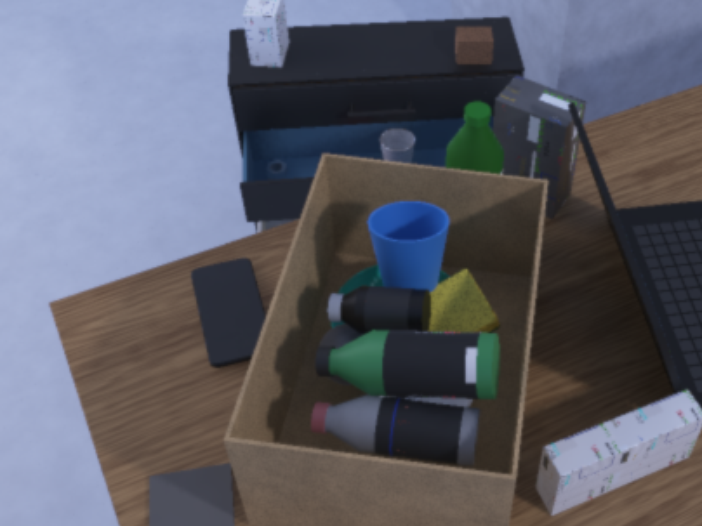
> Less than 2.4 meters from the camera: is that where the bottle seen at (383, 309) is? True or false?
True.
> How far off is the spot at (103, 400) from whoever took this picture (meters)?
1.092 meters.
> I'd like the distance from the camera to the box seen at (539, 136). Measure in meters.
1.149 meters.
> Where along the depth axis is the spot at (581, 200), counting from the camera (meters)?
1.257 meters.
